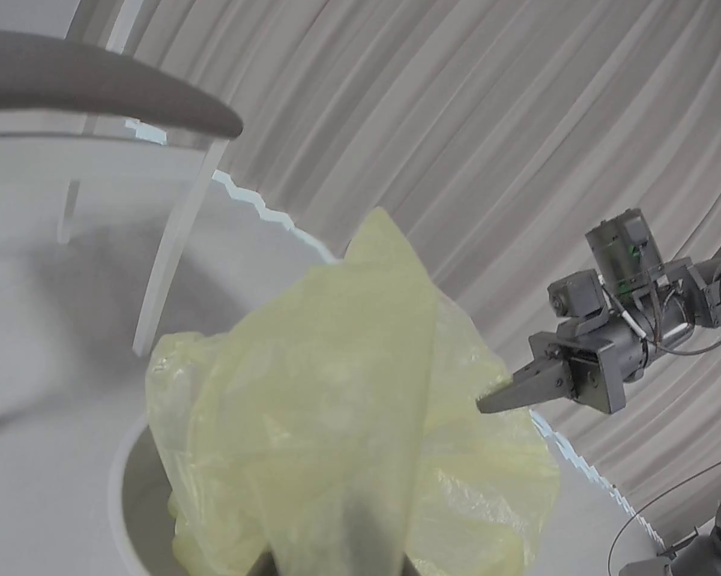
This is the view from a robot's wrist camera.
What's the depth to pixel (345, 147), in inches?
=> Approximately 49.3 in
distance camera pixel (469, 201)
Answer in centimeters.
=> Approximately 124.3 cm
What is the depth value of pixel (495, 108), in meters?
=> Approximately 1.113 m
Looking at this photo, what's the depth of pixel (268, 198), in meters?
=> Approximately 1.345 m
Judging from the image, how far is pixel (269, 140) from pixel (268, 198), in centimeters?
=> Approximately 26.3 cm
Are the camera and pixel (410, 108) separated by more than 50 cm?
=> Yes
